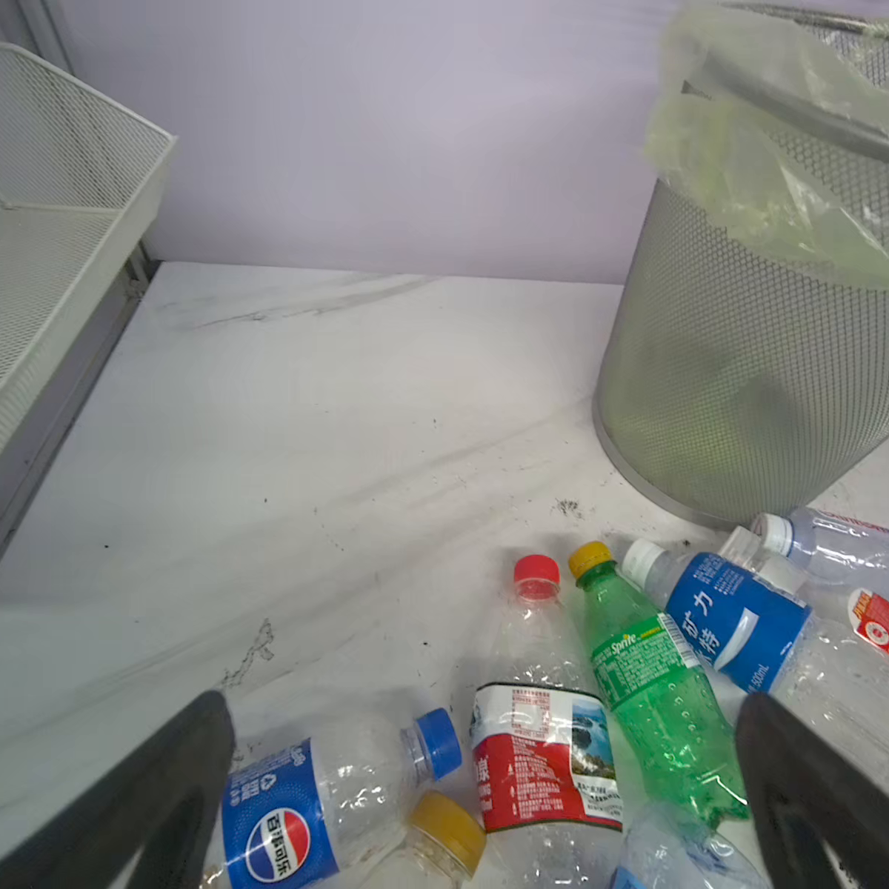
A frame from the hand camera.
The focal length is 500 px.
Query: Wedging a spacer between the red cap located at (533, 566) and the blue-capped bottle located at (316, 807), should it be placed just left or right of the red cap located at (533, 566) in the image?
Result: Left.
Query: If the red cap located at (533, 566) rolls and bumps the blue-capped bottle located at (316, 807), does the blue-capped bottle located at (316, 807) get pushed right or left as the camera sees it?
Result: Left.
Query: If y coordinates were measured upward from the bottom edge of the photo, which of the blue-capped bottle located at (316, 807) or the red cap located at (533, 566) would have the smaller y?
Result: The blue-capped bottle.
